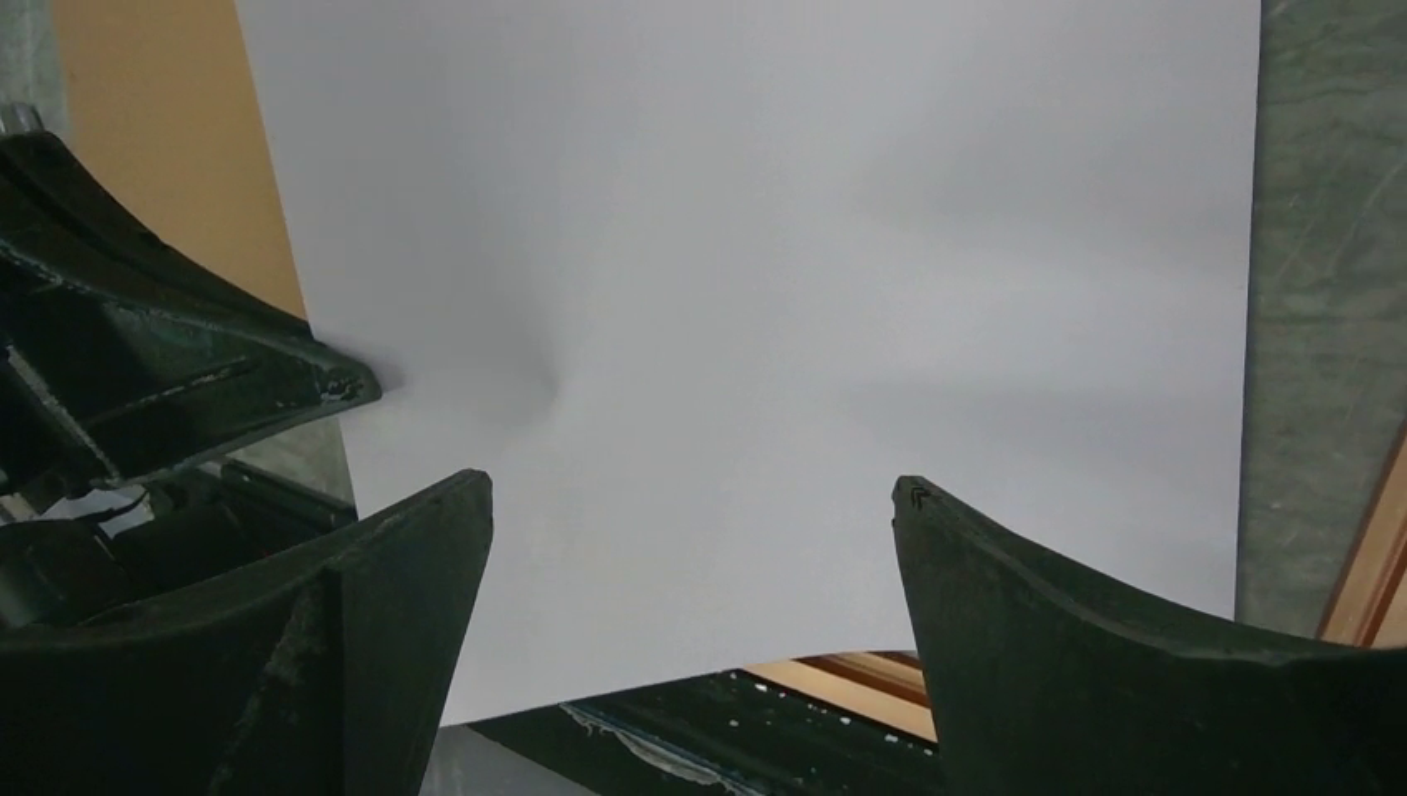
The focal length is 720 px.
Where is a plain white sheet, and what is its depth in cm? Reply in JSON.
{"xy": [754, 256], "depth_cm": 25.0}
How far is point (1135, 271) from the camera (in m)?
0.224
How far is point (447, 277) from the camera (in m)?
0.240
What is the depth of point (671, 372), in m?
0.264
